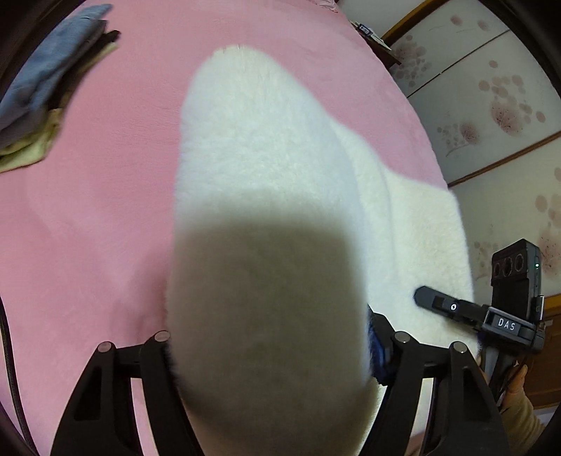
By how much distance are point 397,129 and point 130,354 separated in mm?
468

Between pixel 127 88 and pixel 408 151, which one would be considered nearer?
pixel 127 88

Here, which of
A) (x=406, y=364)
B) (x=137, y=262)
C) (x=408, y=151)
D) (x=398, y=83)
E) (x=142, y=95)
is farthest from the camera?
(x=398, y=83)

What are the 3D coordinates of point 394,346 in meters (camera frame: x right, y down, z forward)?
(0.045, 0.043, 0.068)

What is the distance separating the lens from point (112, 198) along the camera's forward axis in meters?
0.12

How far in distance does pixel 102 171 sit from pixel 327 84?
320 mm

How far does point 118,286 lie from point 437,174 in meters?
0.54

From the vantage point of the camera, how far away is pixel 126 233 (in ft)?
0.39

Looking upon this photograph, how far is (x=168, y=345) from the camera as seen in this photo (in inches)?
2.65

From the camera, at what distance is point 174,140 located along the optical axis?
0.15 meters

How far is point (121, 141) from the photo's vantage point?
12.8 cm

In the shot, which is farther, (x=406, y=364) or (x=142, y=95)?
(x=142, y=95)

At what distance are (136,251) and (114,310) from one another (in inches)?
1.70

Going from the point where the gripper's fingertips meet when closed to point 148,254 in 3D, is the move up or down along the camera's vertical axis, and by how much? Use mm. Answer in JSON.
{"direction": "up", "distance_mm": 24}

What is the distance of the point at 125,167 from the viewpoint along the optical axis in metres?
0.13

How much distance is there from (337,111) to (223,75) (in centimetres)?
16.8

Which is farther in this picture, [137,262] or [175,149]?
[175,149]

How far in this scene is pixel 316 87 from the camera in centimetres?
25.1

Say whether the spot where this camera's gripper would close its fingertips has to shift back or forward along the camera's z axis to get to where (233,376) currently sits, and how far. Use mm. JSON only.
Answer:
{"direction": "back", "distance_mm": 74}

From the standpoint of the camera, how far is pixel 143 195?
12.9 cm

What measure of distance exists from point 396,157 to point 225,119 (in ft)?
0.93

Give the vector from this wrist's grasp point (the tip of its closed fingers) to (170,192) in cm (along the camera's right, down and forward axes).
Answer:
(-7.7, -6.7, 0.7)

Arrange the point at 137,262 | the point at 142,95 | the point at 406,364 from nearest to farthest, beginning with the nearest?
1. the point at 406,364
2. the point at 137,262
3. the point at 142,95

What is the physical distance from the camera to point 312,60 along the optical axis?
11.11 inches

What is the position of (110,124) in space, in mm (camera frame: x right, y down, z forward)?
(-148, -99, 126)

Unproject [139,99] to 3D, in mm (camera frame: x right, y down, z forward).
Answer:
(-133, -131, 141)

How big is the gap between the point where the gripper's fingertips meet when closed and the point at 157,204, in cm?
10.2
